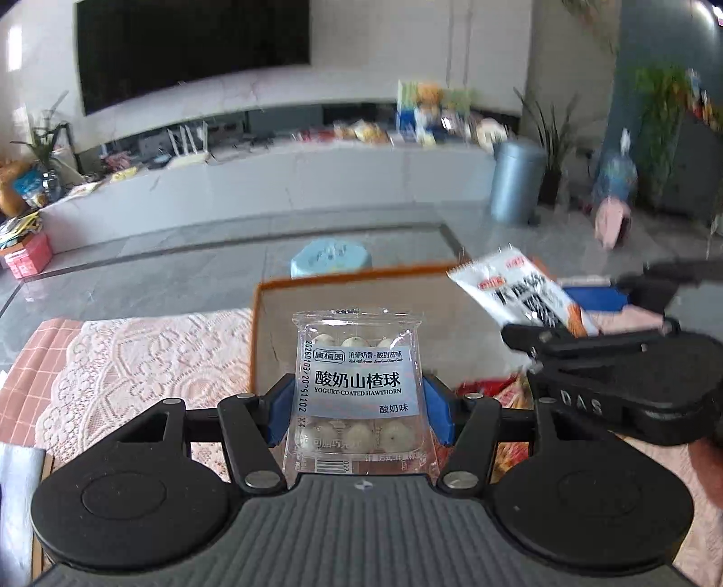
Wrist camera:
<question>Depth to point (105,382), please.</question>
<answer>12.6 in.</answer>
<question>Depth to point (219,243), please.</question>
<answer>52.7 in.</answer>
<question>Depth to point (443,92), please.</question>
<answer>56.5 in.</answer>
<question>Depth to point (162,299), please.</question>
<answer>42.6 in.</answer>
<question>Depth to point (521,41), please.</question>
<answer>49.4 in.</answer>
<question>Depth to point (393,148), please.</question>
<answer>54.8 in.</answer>
